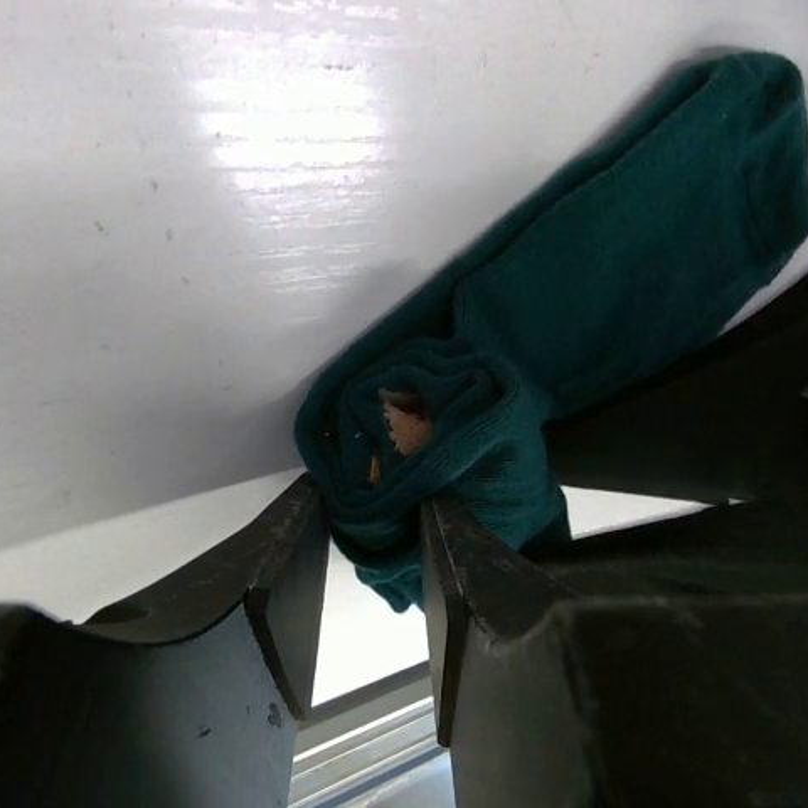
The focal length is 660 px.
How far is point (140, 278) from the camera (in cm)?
11.1
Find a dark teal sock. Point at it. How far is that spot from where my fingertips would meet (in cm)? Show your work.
Where the fingertips would meet: pixel (372, 485), depth ≈ 14.9 cm
Dark teal sock: pixel (623, 265), depth ≈ 15.7 cm
Forward = object depth - fingertip depth = 15.7 - 14.9 = 0.8 cm
Right of the fingertips ≈ 6.0 cm
Down from the fingertips ≈ -5.2 cm
Total distance = √(forward² + right² + down²) = √(0.8² + 6.0² + (-5.2)²) = 8.0 cm
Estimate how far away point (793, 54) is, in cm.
15.0
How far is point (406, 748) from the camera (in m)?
0.317
